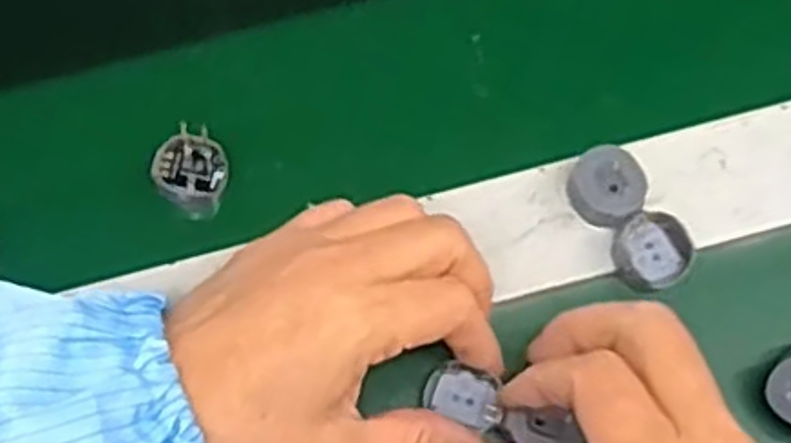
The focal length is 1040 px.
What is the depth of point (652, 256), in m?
0.39
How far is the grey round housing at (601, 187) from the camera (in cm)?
39.9
